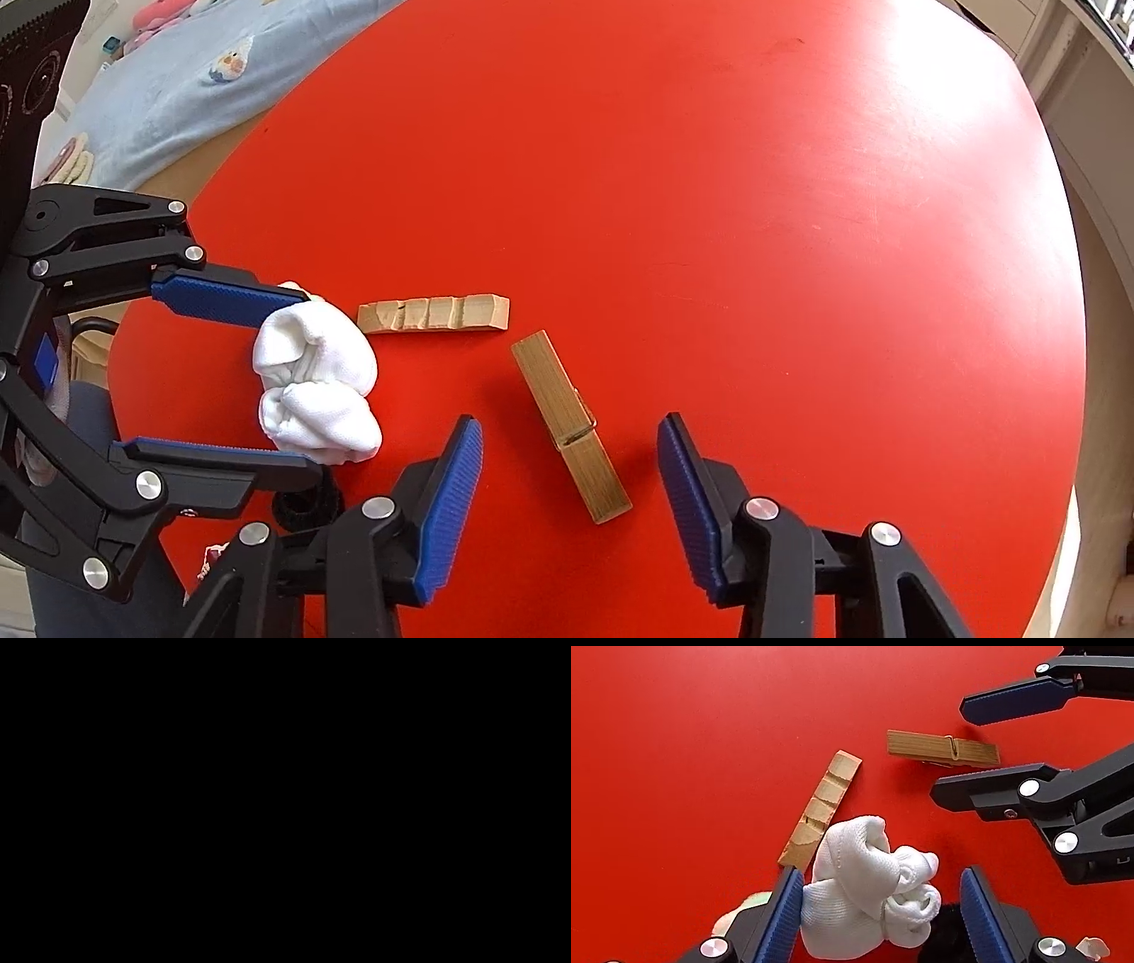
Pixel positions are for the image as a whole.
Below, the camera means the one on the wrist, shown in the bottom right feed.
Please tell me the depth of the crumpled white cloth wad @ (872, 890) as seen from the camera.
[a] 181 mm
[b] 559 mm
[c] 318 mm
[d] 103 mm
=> d
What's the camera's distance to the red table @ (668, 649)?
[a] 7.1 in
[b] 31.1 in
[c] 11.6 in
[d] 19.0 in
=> a
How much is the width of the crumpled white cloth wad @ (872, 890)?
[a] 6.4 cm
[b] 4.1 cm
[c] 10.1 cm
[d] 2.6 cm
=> b
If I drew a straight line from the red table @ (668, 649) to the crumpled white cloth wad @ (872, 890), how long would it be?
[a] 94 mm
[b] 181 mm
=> b
